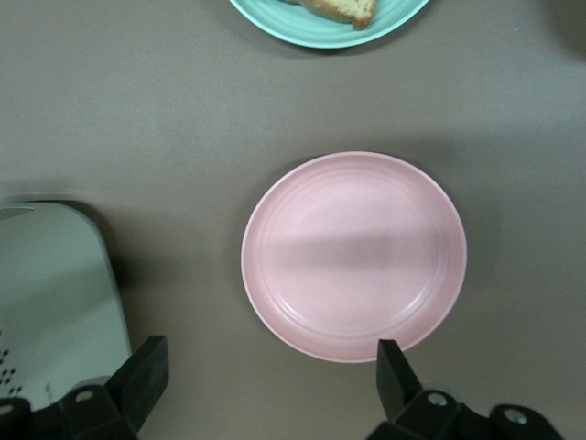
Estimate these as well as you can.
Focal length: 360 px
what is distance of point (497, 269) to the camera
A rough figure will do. 0.34 metres
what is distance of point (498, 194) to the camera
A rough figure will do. 0.32 metres
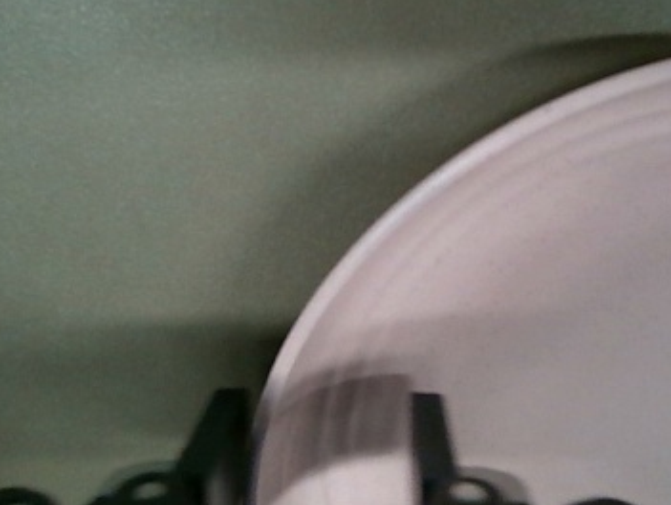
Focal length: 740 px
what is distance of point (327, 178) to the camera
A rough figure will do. 0.15 metres
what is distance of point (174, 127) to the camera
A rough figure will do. 0.15 metres
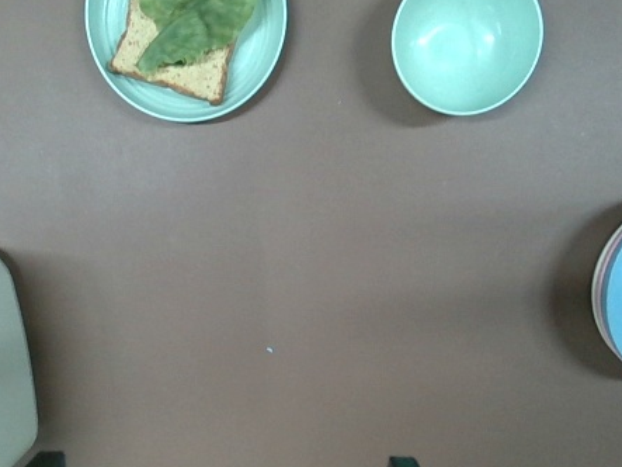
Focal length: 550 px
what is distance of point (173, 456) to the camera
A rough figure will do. 0.61 metres
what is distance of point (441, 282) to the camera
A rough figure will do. 0.60 metres
